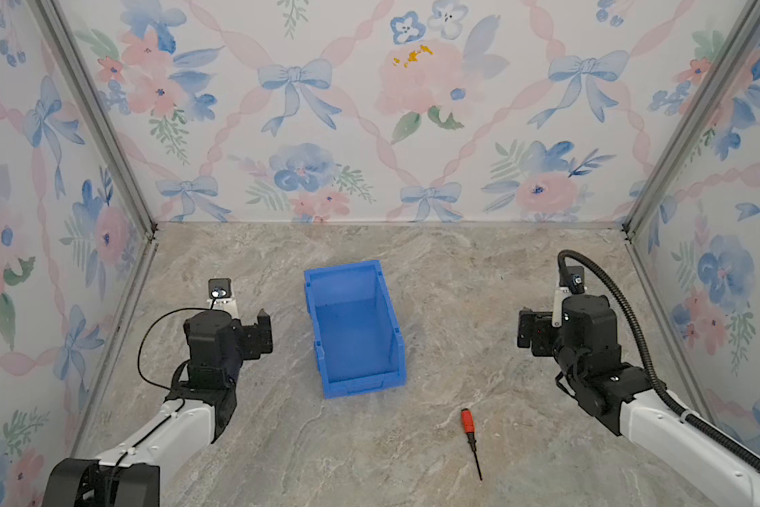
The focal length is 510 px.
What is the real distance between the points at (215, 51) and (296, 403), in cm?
66.7
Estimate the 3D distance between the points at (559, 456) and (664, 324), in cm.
42.7
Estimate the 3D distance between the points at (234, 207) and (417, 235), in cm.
44.6
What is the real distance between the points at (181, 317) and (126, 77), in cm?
47.8
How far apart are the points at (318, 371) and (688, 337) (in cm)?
78.1
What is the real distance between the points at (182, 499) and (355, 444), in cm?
30.0
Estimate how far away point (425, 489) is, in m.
0.85
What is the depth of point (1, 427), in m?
0.76
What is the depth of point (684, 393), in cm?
98.2
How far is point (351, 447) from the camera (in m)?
0.89
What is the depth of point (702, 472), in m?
0.51
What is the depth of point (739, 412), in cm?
91.3
